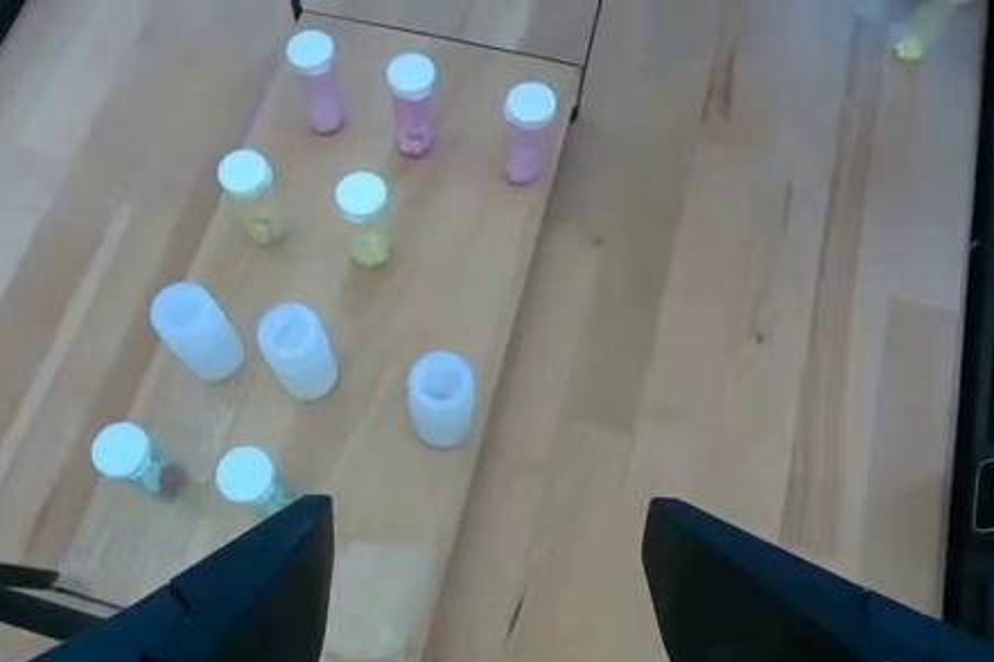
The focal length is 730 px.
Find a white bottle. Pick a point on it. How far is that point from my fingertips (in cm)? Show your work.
Where the fingertips would meet: at (490, 540), depth ≈ 11.0 cm
White bottle: at (292, 340), depth ≈ 36.0 cm
Forward = object depth − fingertip depth = 36.0 − 11.0 = 25.0 cm
Right of the fingertips ≈ -7.4 cm
Down from the fingertips ≈ -5.5 cm
Straight-line distance = √(forward² + right² + down²) = √(25.0² + (-7.4)² + (-5.5)²) = 26.6 cm
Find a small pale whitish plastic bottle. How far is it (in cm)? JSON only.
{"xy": [247, 172], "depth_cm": 38.8}
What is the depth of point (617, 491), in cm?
43.8
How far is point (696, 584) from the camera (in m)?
0.09
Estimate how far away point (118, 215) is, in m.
0.51
